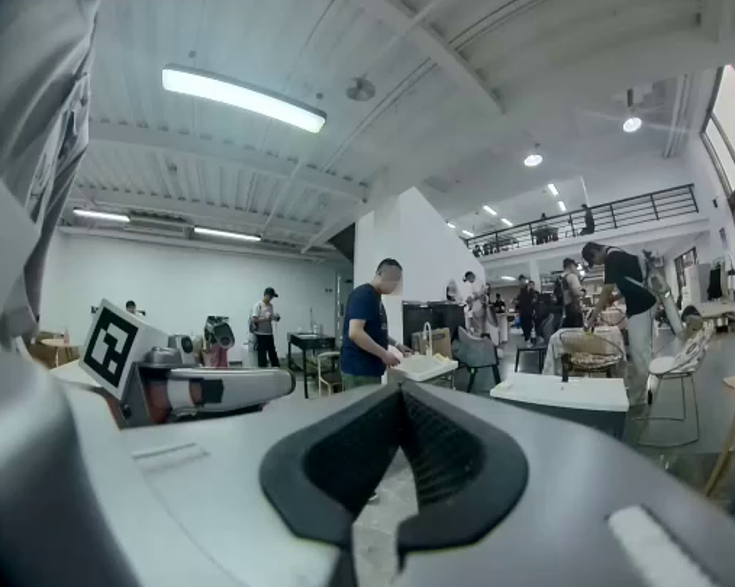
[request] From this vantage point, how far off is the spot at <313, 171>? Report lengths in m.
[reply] 2.33 m
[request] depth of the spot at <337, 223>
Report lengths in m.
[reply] 3.41 m
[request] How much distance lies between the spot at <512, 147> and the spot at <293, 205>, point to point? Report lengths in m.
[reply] 5.95 m
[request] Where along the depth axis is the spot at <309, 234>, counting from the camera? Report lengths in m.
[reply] 4.06 m
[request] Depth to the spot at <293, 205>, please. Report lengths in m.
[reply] 3.27 m
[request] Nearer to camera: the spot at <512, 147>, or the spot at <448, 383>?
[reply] The spot at <448, 383>
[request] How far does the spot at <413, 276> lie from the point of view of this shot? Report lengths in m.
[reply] 3.51 m
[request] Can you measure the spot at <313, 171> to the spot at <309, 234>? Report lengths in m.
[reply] 1.81 m
